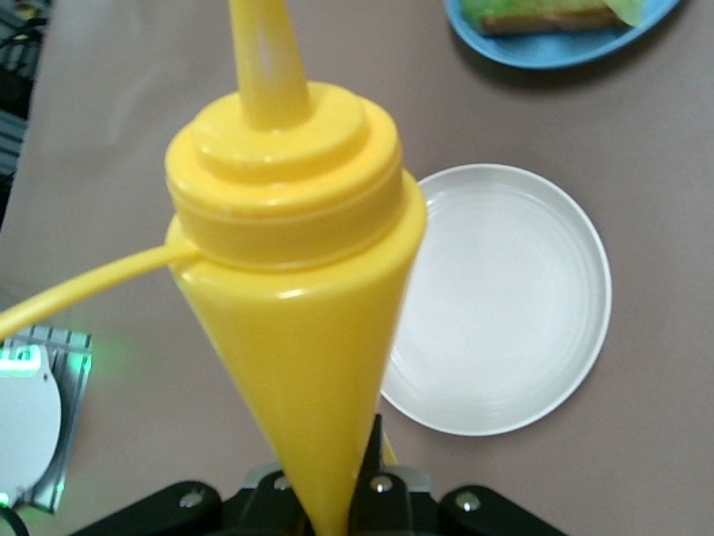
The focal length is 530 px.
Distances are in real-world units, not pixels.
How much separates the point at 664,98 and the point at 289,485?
372 millimetres

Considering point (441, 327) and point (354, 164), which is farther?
point (441, 327)

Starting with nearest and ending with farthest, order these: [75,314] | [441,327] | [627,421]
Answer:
[627,421]
[441,327]
[75,314]

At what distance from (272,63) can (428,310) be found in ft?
1.148

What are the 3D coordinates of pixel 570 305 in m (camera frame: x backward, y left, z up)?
(-0.353, -0.147, -0.026)

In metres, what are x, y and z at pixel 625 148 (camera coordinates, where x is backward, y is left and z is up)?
(-0.361, -0.191, 0.085)

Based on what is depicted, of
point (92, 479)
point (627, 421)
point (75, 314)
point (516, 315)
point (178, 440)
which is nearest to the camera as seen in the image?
point (627, 421)

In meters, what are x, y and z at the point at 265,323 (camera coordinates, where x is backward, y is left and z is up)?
(-0.077, 0.013, -0.008)

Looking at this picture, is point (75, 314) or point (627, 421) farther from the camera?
point (75, 314)

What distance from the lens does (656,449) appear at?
321 mm

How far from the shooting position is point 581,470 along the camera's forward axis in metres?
0.340

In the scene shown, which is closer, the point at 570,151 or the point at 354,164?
the point at 354,164

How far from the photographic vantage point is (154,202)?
0.611 m

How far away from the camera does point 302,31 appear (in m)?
0.545

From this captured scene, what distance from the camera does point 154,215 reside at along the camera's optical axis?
60.7 centimetres

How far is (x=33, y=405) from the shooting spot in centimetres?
60.4

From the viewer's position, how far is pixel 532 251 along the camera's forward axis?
377 millimetres

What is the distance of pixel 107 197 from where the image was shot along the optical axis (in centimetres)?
65.8

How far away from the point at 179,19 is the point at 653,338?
0.633m

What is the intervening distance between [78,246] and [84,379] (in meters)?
0.169

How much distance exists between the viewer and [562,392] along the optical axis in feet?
1.090

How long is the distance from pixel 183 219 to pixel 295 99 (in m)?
0.024

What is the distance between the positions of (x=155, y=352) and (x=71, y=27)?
533mm
